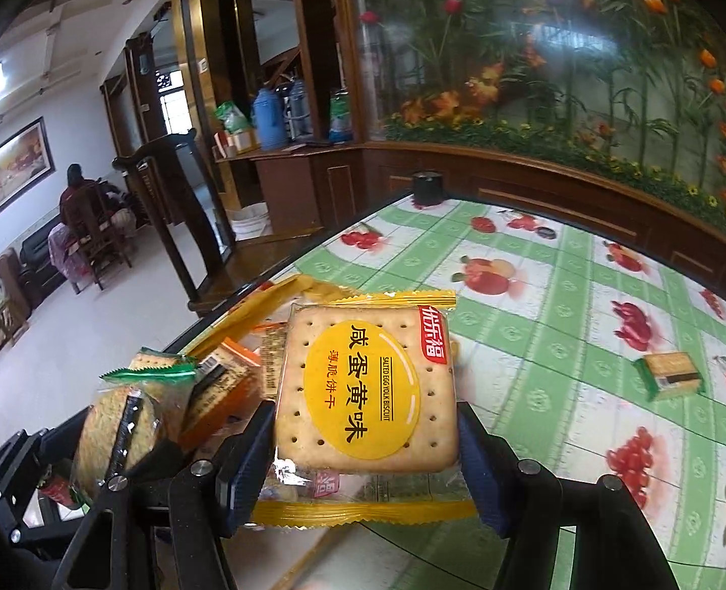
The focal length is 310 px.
Question: Give me the depth of the point at (232, 379). A rough figure will do.
Answer: About 0.22 meters

Question: What's the distance to the point at (616, 290) from the camera position? A rough figure will do.
Answer: About 0.32 meters

Question: Camera-to-point at (345, 141) range? A rough figure will do.
Answer: About 1.37 meters

Question: Which is nearer to the camera, would you say: the point at (195, 111) or the point at (591, 169)?
Answer: The point at (591, 169)

Question: whats closer to the camera the point at (164, 496) or the point at (316, 112)
Answer: The point at (164, 496)

Question: Estimate the distance that separates the point at (616, 290) and the point at (345, 141). A rough figure will do.
Answer: About 1.35 meters

